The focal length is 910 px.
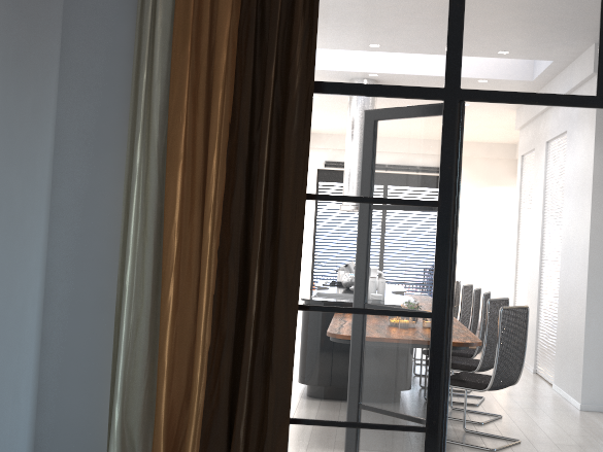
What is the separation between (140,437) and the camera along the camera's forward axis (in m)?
3.97

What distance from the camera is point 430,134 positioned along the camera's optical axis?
4.19 m

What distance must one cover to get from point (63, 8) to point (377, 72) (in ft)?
4.72

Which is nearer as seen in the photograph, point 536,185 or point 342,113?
point 342,113

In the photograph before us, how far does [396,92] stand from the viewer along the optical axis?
13.8ft

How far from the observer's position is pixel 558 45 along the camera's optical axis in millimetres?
4162

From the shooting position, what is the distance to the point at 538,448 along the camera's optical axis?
6.54m

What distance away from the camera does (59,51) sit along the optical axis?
4.09 m

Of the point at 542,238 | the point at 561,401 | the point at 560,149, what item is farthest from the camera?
the point at 542,238

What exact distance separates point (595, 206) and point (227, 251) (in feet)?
17.2

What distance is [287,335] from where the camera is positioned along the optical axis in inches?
150

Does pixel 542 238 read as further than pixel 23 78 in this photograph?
Yes

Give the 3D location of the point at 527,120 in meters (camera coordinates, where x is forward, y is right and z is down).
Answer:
(11.61, 2.90, -1.35)

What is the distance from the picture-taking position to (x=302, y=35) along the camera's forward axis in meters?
3.90

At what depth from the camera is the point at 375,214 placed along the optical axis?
421cm

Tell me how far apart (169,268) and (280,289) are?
0.49 meters

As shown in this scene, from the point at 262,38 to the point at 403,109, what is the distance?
736mm

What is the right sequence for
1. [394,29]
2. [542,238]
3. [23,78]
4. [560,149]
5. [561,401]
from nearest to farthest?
[23,78] < [394,29] < [561,401] < [560,149] < [542,238]

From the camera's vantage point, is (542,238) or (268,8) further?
(542,238)

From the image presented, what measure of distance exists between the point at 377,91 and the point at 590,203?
469 centimetres

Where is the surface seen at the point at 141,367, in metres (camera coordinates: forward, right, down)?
(3.97, -0.69, 0.61)

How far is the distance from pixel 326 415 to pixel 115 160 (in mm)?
1498

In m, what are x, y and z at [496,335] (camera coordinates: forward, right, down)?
(7.50, 1.61, 0.90)
